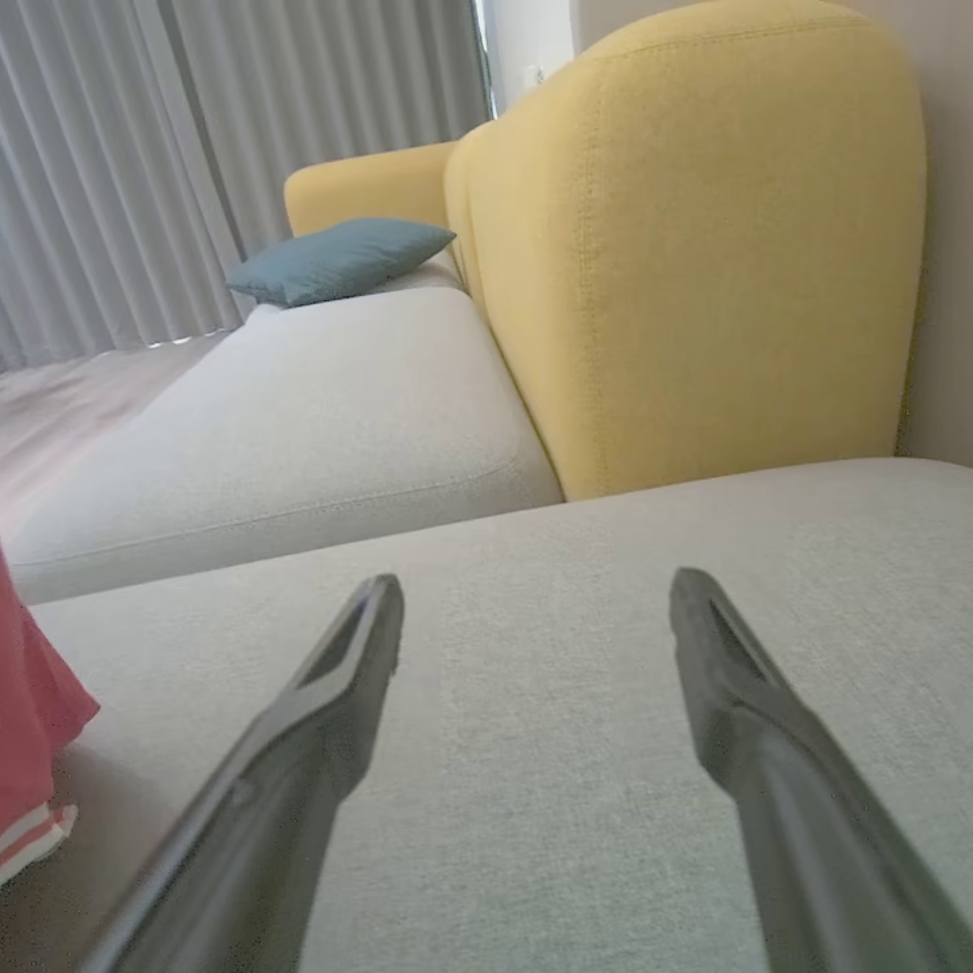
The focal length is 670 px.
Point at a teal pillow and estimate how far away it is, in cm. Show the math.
Position in the image: (319, 268)
Opposite edges: (242, 293), (443, 229)
Span in pixels = √((443 - 242)² + (293 - 229)²) = 211 px
Physical span ≈ 54.2 cm
Distance from the camera = focal length · physical span / span in pixels = 670 · 54.2 / 211 = 172.1 cm
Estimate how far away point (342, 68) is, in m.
3.104
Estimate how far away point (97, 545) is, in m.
0.622
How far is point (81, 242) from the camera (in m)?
3.257
